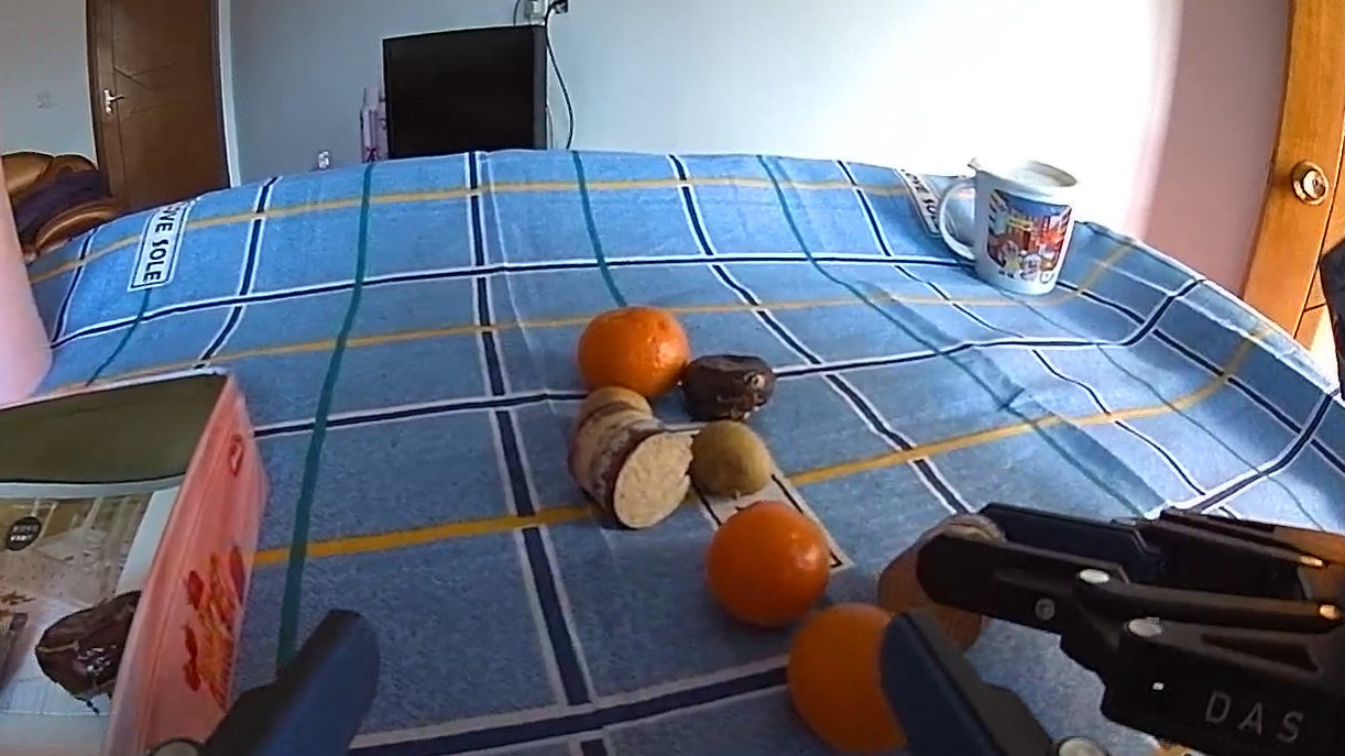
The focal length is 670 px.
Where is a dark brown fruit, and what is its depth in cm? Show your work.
Position in the image: (721, 387)
Endpoints: (681, 389), (774, 385)
Size in the image = √((774 − 681)² + (389 − 385)²) = 93 px
Physical size ≈ 3.7 cm
Depth = focal length × physical size ÷ size in the image = 670 × 3.7 ÷ 93 = 26.7 cm
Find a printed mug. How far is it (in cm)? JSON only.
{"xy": [1020, 228], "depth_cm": 43.3}
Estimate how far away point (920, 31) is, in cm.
101.8
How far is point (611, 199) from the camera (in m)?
0.459
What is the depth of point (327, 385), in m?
0.284
